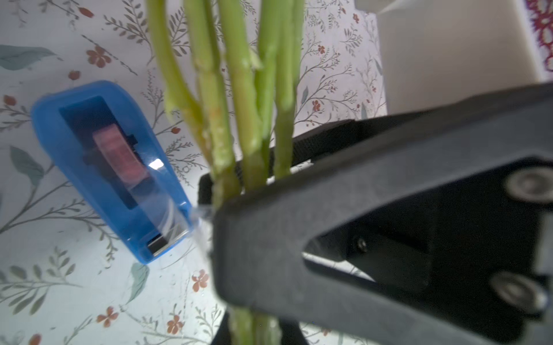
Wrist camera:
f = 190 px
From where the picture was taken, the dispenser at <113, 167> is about 5 inches away.
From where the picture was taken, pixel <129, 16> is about 7 inches away.
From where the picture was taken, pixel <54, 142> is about 4 inches away.
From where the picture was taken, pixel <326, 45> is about 12 inches away.
